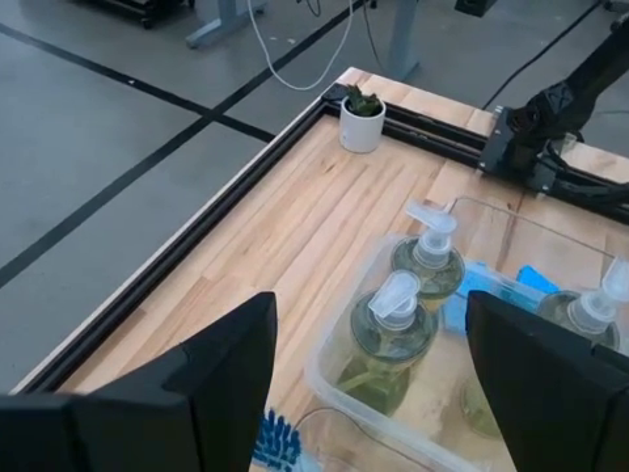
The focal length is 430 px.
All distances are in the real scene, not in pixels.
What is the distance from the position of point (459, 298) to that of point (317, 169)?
319 mm

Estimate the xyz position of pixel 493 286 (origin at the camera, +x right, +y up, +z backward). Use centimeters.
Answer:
(23.5, -6.6, -54.3)

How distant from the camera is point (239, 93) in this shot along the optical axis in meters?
2.39

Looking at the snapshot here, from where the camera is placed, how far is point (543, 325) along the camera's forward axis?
81 mm

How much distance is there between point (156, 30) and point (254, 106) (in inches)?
42.59

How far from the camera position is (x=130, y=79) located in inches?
96.06

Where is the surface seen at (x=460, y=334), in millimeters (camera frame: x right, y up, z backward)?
(185, -125, -526)

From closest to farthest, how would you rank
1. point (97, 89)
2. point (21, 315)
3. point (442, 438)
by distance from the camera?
1. point (442, 438)
2. point (21, 315)
3. point (97, 89)

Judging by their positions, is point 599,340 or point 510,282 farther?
point 510,282

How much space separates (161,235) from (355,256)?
1297mm

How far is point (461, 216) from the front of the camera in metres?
0.66

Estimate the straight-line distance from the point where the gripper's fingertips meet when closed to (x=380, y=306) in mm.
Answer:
184

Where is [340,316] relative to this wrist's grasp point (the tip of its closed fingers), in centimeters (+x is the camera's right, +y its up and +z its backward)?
(0.7, -5.1, -26.4)

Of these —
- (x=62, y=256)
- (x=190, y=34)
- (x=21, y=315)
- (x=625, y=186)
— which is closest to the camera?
(x=625, y=186)

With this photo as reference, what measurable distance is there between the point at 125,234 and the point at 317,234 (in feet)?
4.35

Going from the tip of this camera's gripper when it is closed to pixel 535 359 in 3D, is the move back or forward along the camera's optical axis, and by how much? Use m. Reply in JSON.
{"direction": "back", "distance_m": 0.035}

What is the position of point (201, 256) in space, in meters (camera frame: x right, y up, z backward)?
(-0.155, -0.028, -0.593)

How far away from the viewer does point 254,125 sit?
220.8 centimetres

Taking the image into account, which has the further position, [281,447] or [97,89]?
[97,89]

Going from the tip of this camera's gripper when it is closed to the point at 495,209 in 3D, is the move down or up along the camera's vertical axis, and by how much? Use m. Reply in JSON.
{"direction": "up", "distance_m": 0.064}

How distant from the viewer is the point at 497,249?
61.8 cm

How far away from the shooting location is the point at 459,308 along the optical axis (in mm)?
531

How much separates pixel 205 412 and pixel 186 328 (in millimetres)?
488

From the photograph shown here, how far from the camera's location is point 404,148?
76.4 centimetres

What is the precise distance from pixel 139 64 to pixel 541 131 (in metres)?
2.51

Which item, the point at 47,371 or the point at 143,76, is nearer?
the point at 47,371

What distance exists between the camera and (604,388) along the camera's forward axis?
0.06 metres
